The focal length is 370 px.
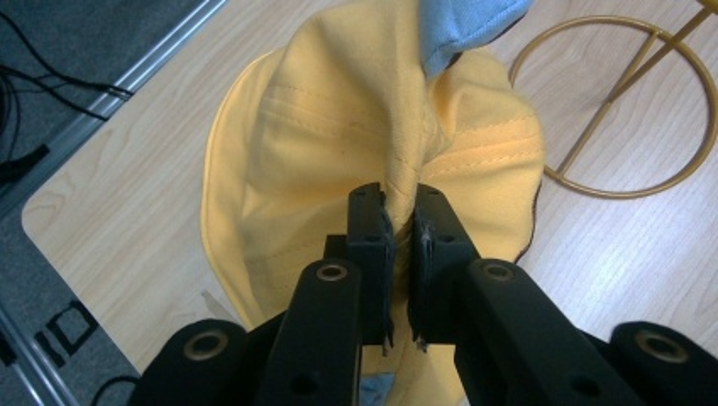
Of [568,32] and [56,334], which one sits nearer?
[568,32]

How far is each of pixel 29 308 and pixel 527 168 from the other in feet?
4.228

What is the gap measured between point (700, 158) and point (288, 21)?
363mm

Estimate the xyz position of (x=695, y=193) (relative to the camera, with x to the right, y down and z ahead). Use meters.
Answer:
(0.255, -0.008, 0.277)

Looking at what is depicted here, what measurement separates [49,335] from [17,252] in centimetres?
25.6

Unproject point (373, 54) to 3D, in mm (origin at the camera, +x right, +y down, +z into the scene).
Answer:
(4, -45, 112)

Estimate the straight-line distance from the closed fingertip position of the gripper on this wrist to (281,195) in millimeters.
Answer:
59

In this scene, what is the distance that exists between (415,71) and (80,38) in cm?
144.7

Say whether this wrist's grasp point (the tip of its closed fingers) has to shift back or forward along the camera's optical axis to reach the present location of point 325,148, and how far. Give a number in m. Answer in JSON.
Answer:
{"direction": "forward", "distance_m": 0.029}

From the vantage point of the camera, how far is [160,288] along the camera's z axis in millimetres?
309

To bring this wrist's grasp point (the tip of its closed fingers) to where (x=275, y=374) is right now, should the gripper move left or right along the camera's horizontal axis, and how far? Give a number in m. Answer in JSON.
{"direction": "left", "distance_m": 0.021}

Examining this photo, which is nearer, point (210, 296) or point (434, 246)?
point (434, 246)

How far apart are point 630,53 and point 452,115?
0.271 m

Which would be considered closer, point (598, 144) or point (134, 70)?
point (598, 144)

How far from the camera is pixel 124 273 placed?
12.41 inches

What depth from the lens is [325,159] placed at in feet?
0.469

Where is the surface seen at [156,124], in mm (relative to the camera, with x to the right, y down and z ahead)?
(-190, -75, 343)

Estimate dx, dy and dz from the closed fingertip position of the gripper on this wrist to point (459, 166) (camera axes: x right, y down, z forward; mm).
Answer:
(29, -22, 28)

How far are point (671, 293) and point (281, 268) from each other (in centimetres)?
28.7

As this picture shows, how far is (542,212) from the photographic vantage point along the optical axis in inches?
11.27

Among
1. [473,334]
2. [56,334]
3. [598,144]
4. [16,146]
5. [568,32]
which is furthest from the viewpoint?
[16,146]

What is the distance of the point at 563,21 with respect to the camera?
12.55 inches

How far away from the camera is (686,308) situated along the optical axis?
0.855 feet

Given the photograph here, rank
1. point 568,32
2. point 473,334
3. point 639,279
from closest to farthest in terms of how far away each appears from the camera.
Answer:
point 473,334 → point 639,279 → point 568,32

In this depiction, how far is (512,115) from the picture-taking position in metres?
0.143

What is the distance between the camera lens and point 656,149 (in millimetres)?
287

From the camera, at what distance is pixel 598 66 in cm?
30.7
